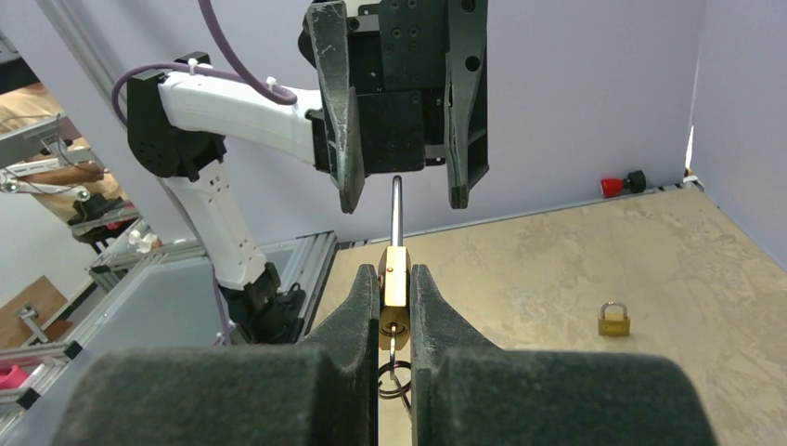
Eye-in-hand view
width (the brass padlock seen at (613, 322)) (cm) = 3.5
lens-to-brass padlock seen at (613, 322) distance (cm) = 51.3
